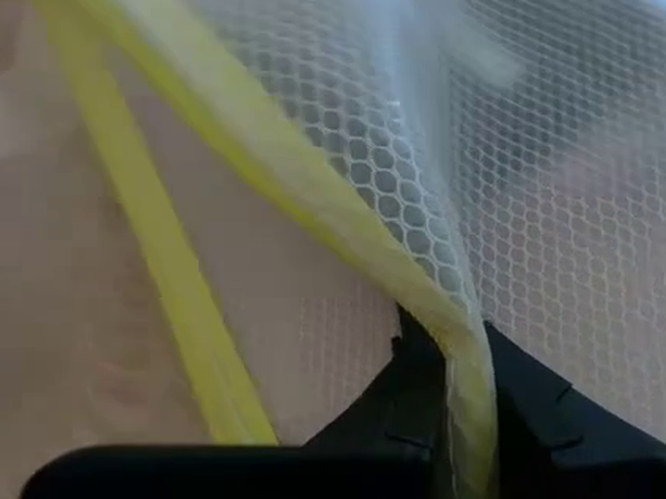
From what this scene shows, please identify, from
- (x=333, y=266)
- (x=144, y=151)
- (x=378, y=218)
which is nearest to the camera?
(x=378, y=218)

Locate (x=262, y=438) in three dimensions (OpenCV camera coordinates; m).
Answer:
(-0.020, 0.054, 0.150)

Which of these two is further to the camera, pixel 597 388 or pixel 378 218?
pixel 597 388

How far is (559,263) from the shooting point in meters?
0.149

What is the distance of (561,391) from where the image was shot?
0.226ft

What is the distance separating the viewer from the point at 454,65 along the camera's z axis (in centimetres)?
18.1

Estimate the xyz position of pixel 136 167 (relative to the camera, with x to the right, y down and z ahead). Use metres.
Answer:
(-0.078, -0.033, 0.217)

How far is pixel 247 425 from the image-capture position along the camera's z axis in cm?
15.3

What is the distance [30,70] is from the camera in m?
0.280

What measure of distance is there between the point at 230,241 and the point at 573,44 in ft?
0.482

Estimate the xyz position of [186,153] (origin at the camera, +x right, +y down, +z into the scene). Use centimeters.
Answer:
(-5.7, -3.8, 21.0)

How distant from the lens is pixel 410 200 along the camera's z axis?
10.2cm

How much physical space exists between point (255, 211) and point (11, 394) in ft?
0.329

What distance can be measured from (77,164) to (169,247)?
75 mm

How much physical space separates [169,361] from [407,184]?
4.27 inches

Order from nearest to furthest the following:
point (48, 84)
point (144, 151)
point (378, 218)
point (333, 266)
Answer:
point (378, 218), point (333, 266), point (144, 151), point (48, 84)

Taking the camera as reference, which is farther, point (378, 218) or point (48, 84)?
point (48, 84)

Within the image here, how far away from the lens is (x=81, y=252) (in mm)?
208

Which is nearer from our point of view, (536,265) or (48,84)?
(536,265)

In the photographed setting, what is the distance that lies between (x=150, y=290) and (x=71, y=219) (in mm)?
57

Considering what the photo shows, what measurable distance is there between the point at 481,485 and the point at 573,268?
0.094 m

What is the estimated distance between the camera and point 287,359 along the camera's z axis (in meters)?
0.159

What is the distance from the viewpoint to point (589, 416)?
62mm
